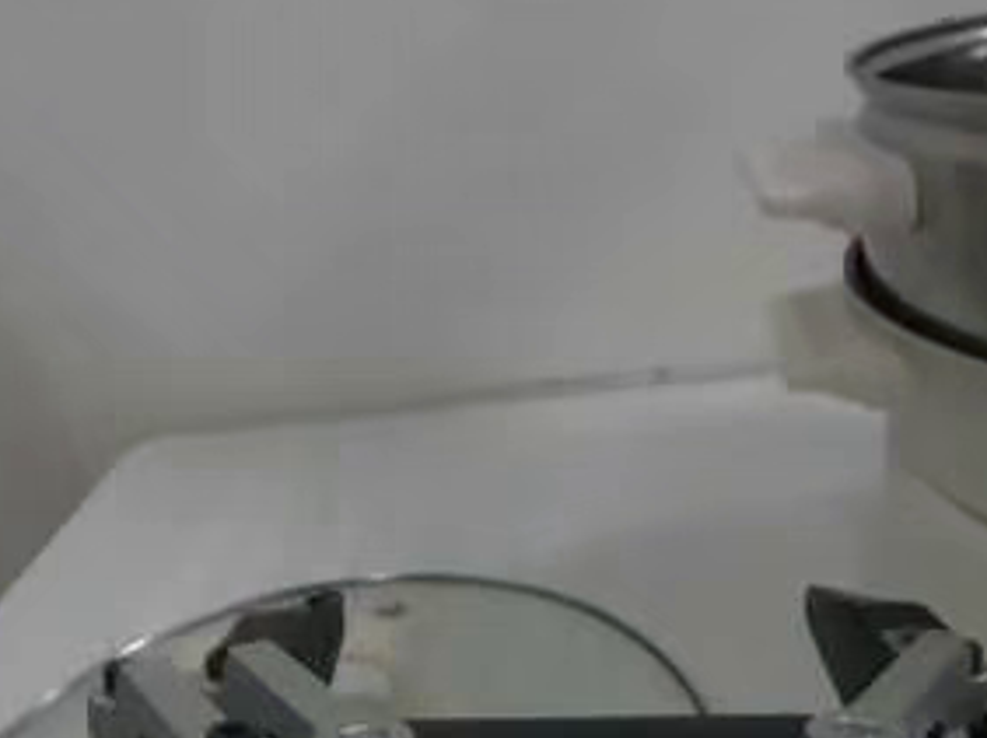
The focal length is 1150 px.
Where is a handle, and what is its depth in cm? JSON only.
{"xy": [824, 180], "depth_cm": 33.8}
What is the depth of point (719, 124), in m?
0.67
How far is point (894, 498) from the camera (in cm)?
39.0
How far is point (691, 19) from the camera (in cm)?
64.8
